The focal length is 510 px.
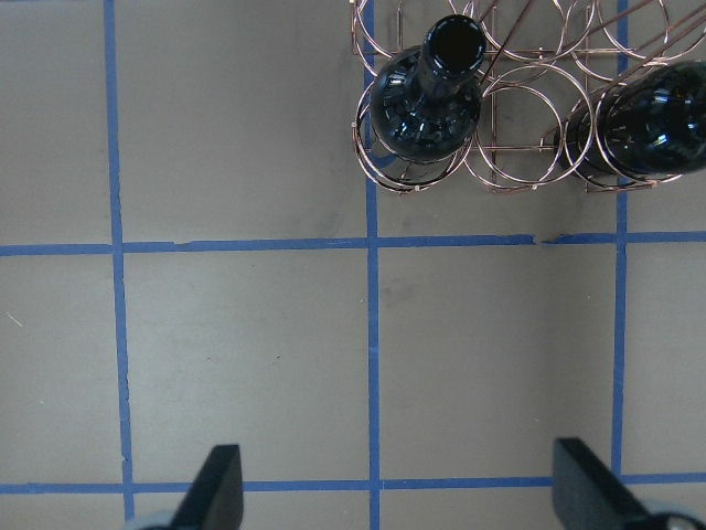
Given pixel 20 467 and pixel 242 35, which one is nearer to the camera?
pixel 242 35

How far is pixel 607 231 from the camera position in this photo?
48.5cm

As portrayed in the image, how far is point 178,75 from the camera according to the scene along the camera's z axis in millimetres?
476

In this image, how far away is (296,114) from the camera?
0.479m

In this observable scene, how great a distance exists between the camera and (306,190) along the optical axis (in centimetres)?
48.4

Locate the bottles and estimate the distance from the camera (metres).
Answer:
(425,110), 0.298 metres

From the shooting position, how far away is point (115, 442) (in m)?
0.502

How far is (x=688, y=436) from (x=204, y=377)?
480 mm

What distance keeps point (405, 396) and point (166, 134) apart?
340 millimetres

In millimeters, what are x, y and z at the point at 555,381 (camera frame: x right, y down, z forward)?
(190, 116, 496)

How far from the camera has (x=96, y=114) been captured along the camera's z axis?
0.479 meters

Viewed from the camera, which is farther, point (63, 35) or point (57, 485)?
point (57, 485)

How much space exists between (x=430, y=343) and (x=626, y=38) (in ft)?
1.115

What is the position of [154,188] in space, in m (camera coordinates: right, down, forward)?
(-0.195, -0.070, 0.484)

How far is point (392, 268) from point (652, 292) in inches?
9.90

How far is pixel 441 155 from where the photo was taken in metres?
0.327

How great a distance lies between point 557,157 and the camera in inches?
16.80
